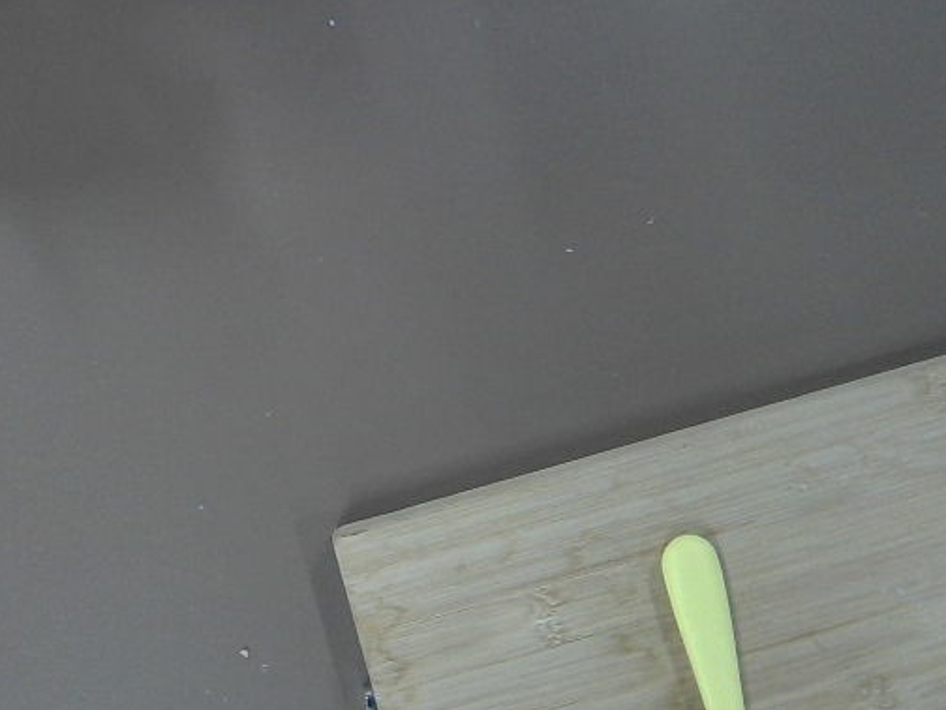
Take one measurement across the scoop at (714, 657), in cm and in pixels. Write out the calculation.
Actual span ~ 1.7 cm
Opposite edges: (691, 664), (736, 652)
Span in pixels = sqrt((736 - 691)**2 + (664 - 652)**2) = 47 px
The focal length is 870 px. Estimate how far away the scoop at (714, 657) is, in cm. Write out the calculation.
Distance = focal length * actual span / span in pixels = 870 * 1.7 / 47 = 31.5 cm
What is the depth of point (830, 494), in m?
0.329
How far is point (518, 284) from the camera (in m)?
0.349
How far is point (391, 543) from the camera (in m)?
0.327
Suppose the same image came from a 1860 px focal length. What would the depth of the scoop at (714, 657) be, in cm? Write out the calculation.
Distance = focal length * actual span / span in pixels = 1860 * 1.7 / 47 = 67.3 cm
